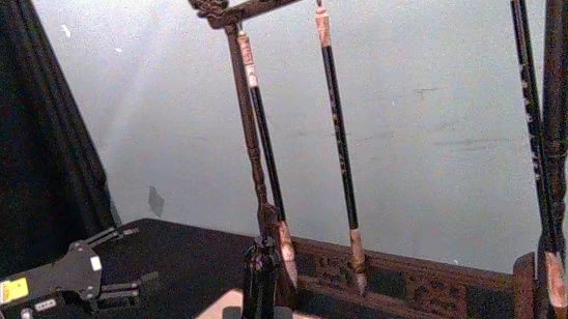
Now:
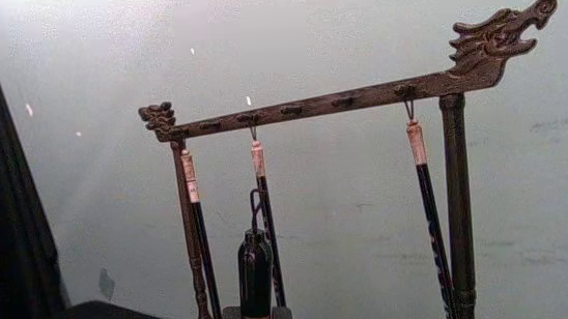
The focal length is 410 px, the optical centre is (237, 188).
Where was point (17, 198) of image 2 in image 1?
[63, 123]
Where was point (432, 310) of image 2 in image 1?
[498, 195]
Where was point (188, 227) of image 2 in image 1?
[246, 116]
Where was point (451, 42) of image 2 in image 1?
out of view
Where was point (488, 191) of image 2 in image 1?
out of view
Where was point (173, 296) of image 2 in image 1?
[223, 207]
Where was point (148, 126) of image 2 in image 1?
[199, 14]
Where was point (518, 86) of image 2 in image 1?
out of view
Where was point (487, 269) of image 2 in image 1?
hidden
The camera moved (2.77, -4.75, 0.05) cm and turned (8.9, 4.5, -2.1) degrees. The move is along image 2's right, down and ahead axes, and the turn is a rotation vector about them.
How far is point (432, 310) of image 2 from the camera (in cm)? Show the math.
In image 1: (498, 195)
Lens distortion: small
Without the rotation = (498, 195) rotated by (-8.9, -4.5, 2.1) degrees = (457, 266)
Shift in y = 266 - 310 = -44 px
Pixels from centre = 266 - 188 = 78 px
Depth = (focal length * move down - pixels from centre * move ahead) / shift = (410 * (-4.75) - 78 * 0.05) / (-44) = (-1947.5 - 3.9) / (-44) = -1951.4 / (-44) = 44.4 cm
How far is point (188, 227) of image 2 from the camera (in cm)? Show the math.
In image 1: (246, 116)
Lens distortion: small
Without the rotation = (246, 116) rotated by (-8.9, -4.5, 2.1) degrees = (215, 180)
Shift in y = 180 - 227 = -47 px
Pixels from centre = 180 - 188 = -8 px
Depth = (focal length * move down - pixels from centre * move ahead) / shift = (410 * (-4.75) - (-8) * 0.05) / (-47) = (-1947.5 - (-0.4)) / (-47) = -1947.1 / (-47) = 41.4 cm
